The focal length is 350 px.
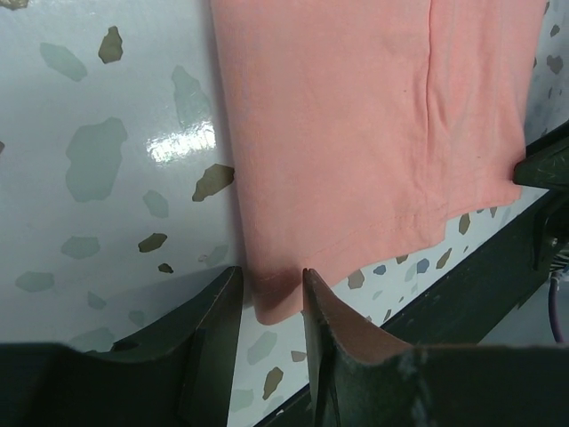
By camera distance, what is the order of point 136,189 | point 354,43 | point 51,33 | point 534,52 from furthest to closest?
point 534,52 → point 354,43 → point 136,189 → point 51,33

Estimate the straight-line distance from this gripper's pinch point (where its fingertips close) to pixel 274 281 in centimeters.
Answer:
0.6

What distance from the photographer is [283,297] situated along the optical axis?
0.519ft

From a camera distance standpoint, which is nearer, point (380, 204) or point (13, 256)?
point (13, 256)

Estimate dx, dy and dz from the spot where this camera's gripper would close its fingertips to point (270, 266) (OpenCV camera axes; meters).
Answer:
(0.000, -0.003, 0.001)

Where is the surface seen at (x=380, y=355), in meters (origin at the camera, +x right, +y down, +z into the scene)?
(0.016, 0.025, 0.061)

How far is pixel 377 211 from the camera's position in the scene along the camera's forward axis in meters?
0.18

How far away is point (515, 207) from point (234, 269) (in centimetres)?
27.6

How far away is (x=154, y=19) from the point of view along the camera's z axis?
0.339 feet

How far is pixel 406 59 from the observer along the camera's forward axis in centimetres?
16.1

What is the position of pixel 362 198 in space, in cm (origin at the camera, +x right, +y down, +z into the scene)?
(3.6, -0.9, 17.2)

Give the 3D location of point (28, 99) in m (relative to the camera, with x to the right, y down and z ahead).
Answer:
(-0.071, -0.032, 0.092)

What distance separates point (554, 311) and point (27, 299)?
16.97 inches

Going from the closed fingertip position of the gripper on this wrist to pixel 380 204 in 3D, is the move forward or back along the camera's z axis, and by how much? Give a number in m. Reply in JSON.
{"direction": "forward", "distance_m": 0.032}

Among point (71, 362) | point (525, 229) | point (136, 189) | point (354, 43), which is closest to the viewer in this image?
point (71, 362)

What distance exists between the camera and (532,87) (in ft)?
0.82

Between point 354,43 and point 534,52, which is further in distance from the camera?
point 534,52

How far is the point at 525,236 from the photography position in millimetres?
329

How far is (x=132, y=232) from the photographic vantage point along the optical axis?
0.12 metres

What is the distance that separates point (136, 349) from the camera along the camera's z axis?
6.5 cm

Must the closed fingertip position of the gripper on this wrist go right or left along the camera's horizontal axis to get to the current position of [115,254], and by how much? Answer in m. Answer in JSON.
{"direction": "left", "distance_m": 0.052}

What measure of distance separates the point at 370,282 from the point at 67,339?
157 mm

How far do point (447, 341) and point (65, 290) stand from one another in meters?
0.29

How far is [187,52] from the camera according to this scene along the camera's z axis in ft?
0.37

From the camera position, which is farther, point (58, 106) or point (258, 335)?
point (258, 335)

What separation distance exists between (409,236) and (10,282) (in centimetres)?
17.9

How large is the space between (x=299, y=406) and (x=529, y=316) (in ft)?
1.13
